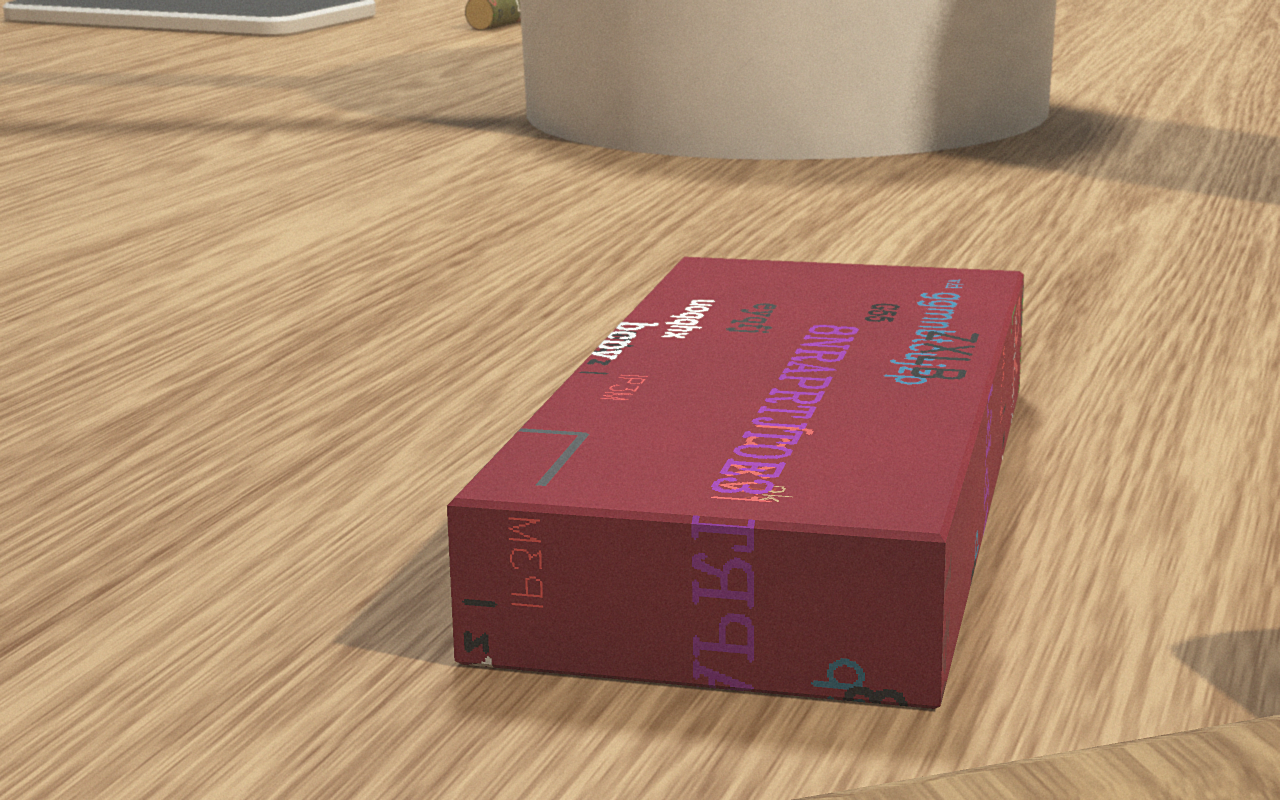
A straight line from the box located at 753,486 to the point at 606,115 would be 35 cm long.
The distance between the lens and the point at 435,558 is 30 cm.
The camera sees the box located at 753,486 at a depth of 26 cm.
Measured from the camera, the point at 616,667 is 26 cm away.
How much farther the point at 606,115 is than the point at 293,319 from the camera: 17 cm.
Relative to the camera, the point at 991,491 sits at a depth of 31 cm.
